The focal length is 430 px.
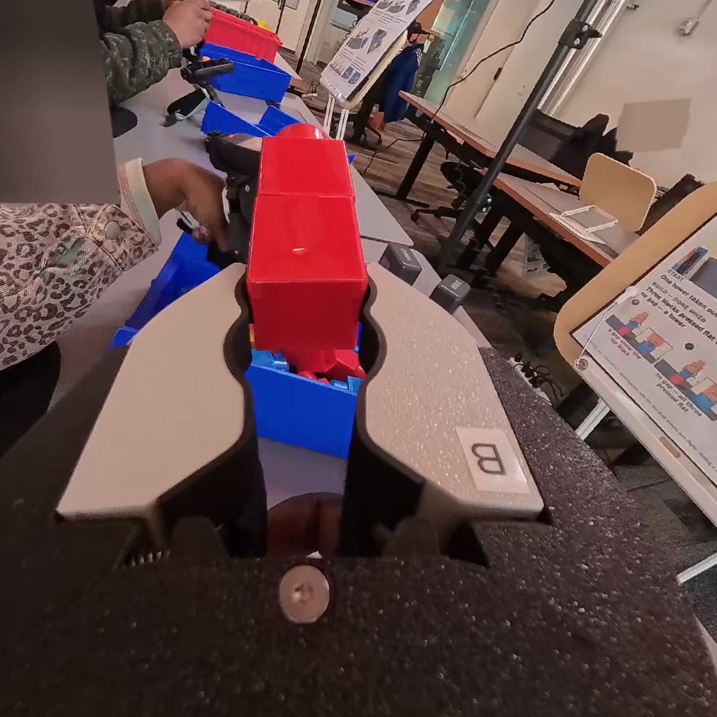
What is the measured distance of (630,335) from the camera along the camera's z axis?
461 millimetres

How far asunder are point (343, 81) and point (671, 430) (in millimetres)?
1104

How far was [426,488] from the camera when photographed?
7.1cm

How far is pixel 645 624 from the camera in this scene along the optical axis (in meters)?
0.061

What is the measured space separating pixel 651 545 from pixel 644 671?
1.7 cm

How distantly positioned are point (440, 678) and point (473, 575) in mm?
12

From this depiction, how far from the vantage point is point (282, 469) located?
42.4 centimetres

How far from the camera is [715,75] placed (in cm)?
400.8

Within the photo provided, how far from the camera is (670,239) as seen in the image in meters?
0.453

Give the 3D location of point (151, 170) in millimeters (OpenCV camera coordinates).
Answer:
(-194, -174, 358)

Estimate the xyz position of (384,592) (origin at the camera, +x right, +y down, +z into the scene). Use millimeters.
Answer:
(2, 27, 55)

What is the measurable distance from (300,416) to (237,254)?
0.163 m

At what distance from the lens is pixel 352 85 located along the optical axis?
3.432ft

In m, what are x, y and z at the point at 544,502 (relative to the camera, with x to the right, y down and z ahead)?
(0.027, 0.021, 0.072)

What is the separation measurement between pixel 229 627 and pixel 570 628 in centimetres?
3.8

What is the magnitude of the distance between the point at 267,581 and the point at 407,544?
0.065 ft

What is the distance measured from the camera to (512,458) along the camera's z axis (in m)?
0.077

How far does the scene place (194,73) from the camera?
0.881m
